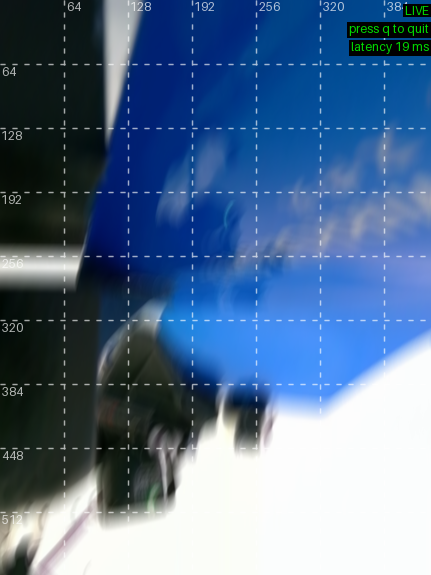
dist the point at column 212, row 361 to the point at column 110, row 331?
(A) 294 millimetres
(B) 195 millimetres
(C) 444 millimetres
(B)
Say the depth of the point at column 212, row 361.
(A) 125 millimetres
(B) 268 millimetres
(B)
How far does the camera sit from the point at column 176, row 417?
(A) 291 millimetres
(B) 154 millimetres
(A)
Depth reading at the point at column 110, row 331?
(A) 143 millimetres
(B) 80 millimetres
(B)
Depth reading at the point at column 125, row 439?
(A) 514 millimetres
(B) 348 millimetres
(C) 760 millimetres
(B)
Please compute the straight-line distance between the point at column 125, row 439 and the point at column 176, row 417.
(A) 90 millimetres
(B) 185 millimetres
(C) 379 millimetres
(A)
